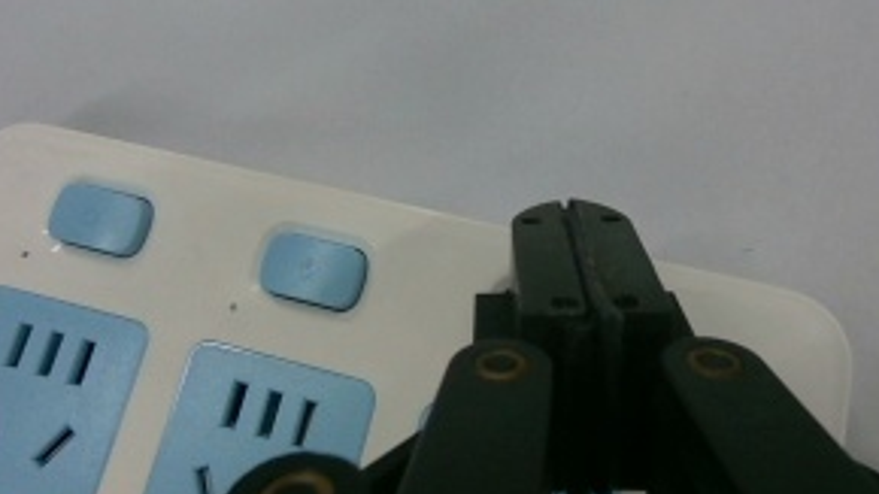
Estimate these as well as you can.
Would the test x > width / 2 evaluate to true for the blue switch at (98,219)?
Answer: No
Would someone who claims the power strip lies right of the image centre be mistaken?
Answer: Yes
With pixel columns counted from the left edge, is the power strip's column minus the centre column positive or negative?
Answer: Negative
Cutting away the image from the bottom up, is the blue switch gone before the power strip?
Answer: No
